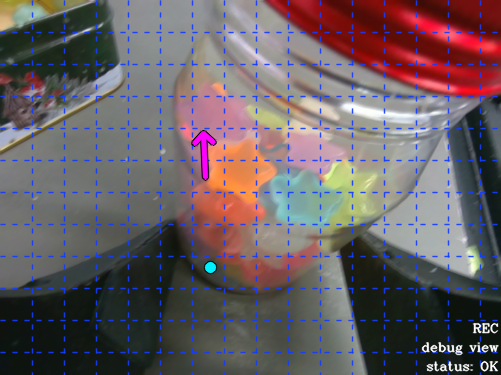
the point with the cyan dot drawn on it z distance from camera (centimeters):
12
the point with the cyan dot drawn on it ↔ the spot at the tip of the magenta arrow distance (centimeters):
6
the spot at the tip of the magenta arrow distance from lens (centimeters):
8
